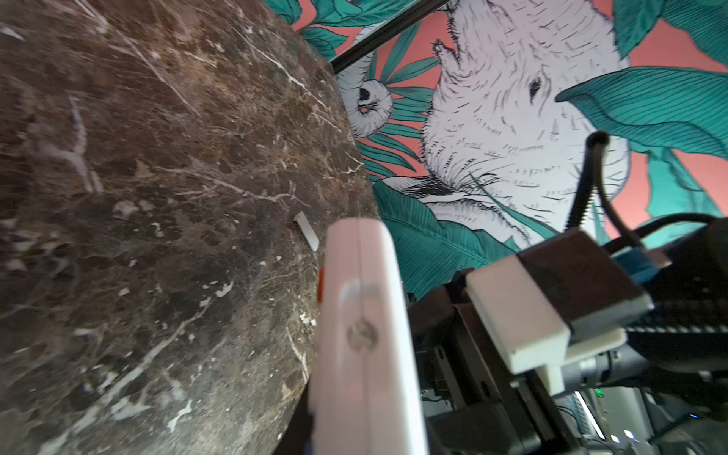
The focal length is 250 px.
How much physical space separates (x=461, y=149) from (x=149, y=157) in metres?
0.709

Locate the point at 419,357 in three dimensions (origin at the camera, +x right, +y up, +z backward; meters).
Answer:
(0.043, -0.089, -0.176)

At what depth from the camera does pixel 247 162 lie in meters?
0.330

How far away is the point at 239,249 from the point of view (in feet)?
0.918

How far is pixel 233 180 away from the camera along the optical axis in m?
0.301

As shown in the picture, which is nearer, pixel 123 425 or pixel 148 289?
pixel 123 425

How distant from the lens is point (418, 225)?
2.598ft

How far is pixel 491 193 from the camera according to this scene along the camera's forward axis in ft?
2.327

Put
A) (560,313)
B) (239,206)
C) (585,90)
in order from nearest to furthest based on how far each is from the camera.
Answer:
(560,313) → (239,206) → (585,90)

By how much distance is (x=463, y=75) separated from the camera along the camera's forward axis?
0.708 meters

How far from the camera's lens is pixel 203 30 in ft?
1.082

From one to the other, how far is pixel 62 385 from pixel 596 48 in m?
0.974

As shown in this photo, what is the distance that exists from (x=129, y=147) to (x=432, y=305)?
0.875 feet

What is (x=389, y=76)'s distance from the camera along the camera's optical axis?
2.561 feet

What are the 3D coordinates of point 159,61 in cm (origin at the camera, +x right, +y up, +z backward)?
(-20.1, 15.1, -26.0)

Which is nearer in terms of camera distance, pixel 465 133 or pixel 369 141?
pixel 465 133

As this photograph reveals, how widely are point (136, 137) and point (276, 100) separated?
257mm
